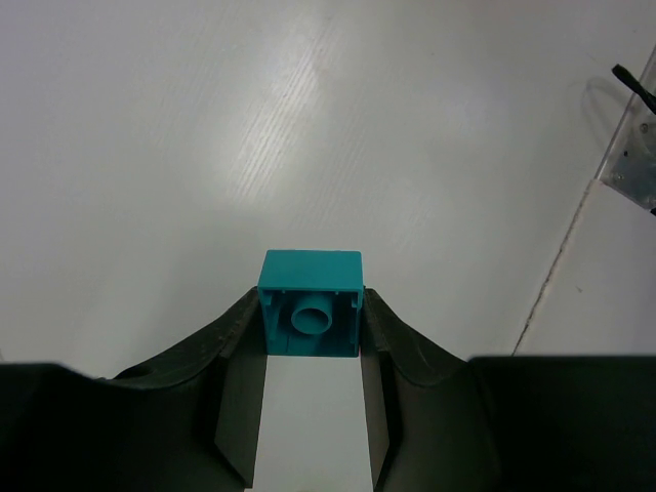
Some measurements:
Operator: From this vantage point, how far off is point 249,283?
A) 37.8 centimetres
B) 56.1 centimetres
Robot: A
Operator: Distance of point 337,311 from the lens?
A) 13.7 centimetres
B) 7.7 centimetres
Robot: A
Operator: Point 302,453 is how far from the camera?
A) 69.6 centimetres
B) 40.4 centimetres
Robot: B
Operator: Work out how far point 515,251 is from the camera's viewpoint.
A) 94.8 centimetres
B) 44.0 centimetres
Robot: B
